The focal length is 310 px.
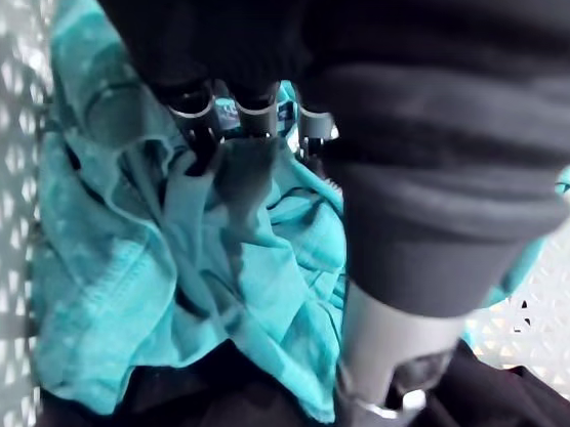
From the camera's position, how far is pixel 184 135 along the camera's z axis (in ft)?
0.454

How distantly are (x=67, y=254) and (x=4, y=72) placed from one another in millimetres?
67

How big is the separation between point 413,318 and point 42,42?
0.177 m

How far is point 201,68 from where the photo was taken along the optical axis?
0.081 metres

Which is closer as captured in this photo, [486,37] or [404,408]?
[486,37]

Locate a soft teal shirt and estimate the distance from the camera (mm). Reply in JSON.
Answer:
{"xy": [119, 279], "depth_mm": 126}

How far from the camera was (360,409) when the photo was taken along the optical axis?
0.074 metres

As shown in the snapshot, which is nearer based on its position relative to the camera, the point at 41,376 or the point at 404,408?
the point at 404,408

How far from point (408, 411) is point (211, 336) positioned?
91 mm

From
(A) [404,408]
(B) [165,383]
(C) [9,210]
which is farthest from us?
(B) [165,383]

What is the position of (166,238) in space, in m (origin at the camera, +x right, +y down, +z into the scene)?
(-0.051, 0.011, 0.135)

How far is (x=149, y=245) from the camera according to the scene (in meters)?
0.132

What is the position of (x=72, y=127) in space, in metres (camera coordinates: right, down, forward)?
(-0.082, -0.033, 0.126)

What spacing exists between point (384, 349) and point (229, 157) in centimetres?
11.5

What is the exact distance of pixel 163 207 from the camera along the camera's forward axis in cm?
13.0

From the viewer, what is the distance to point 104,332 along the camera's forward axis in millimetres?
124

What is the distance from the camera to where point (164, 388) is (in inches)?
5.80

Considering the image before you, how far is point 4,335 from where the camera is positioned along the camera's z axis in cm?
10.4
